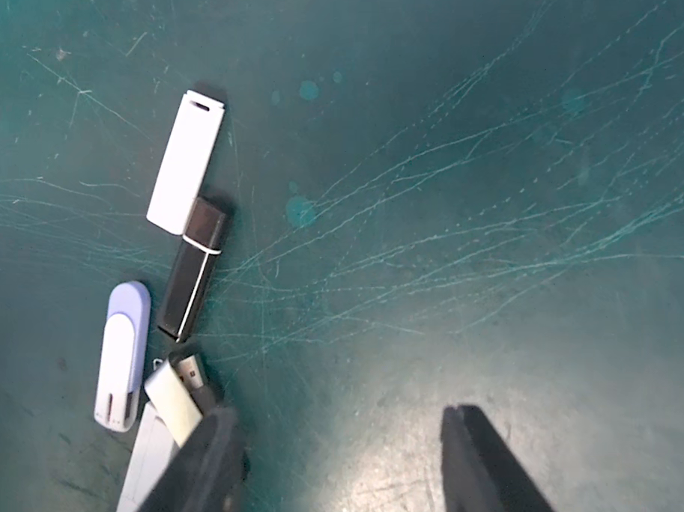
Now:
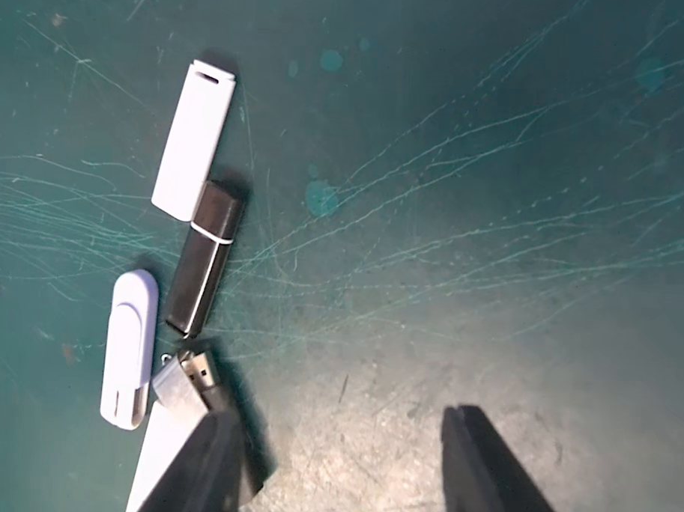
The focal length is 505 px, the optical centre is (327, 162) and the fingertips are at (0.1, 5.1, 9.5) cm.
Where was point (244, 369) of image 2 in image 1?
[230, 369]
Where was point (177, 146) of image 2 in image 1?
[170, 167]
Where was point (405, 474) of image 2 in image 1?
[376, 460]
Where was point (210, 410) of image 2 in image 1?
[203, 410]
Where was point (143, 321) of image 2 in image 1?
[136, 329]
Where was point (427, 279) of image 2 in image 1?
[393, 281]
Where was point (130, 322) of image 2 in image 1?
[125, 329]
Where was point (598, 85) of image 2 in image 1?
[532, 110]
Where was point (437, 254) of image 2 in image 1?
[401, 258]
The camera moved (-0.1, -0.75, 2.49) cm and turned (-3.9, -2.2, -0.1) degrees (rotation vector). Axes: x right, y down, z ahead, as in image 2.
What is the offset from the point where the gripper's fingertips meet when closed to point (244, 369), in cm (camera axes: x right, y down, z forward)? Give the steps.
Match in image 1: (230, 369)
Lens distortion: small
Without the rotation = (230, 369) rotated by (3.9, 2.2, 0.1) degrees = (252, 329)
Disparity in y = 329 − 369 = -40 px
Pixels from centre = 329 − 162 = 167 px
Depth = (focal length × move down − pixels from centre × move ahead) ÷ disparity = (505 × (-0.75) − 167 × 2.49) ÷ (-40) = (-378.75 − 415.83) ÷ (-40) = -794.58 ÷ (-40) = 19.9 cm
Right of the camera ≈ -3.3 cm
Down from the camera ≈ 7.6 cm
From the fingertips = (right, down, depth) − fingertips = (-3.3, 7.6, 19.9) − (0.1, 5.1, 9.5) = (-3.4, 2.5, 10.4) cm
Between the fingers? no
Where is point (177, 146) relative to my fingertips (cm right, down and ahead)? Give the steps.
Match in image 1: (170, 167)
Lens distortion: small
Without the rotation = (170, 167) rotated by (3.9, 2.2, 0.1) degrees = (191, 132)
Disparity in x = 191 − 177 = 14 px
Pixels from centre = 191 − 327 = -136 px
Depth = (focal length × move right − pixels from centre × move ahead) ÷ disparity = (505 × (-0.1) − (-136) × 2.49) ÷ 14 = (-50.5 − (-338.64)) ÷ 14 = 288.14 ÷ 14 = 20.6 cm
Right of the camera = (x − centre x) × depth ÷ focal length = (177 − 327) × 20.6 ÷ 505 = -6.1 cm
Down from the camera = (y − centre y) × depth ÷ focal length = (146 − 162) × 20.6 ÷ 505 = -0.7 cm
From the fingertips = (right, down, depth) − fingertips = (-6.1, -0.7, 20.6) − (0.1, 5.1, 9.5) = (-6.2, -5.8, 11.1) cm
Between the fingers? no
